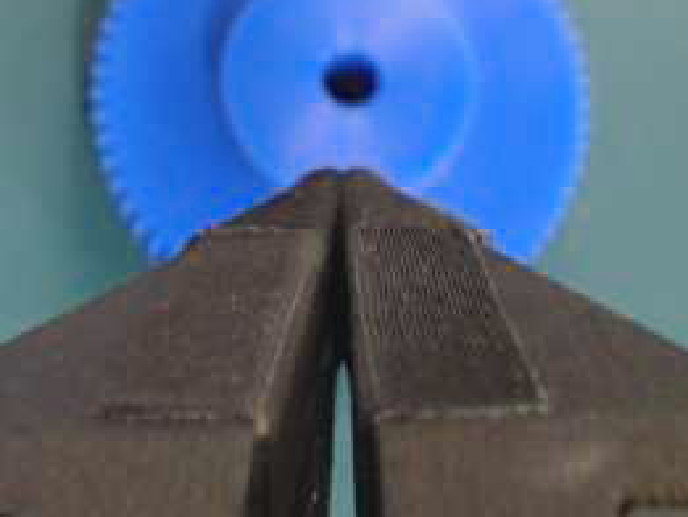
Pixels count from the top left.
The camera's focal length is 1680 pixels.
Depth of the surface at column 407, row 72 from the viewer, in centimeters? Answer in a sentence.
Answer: The surface at column 407, row 72 has a depth from the camera of 33.4 centimeters.
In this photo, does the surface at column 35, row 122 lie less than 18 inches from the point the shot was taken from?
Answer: yes
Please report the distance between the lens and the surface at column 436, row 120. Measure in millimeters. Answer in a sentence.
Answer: Measured from the camera, the surface at column 436, row 120 is 333 millimeters away.
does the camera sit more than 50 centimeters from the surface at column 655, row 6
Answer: no
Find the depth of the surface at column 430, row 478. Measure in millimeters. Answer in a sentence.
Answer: The surface at column 430, row 478 sits 92 millimeters from the camera.
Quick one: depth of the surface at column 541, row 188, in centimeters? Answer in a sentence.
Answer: The camera sees the surface at column 541, row 188 at a depth of 34.1 centimeters.
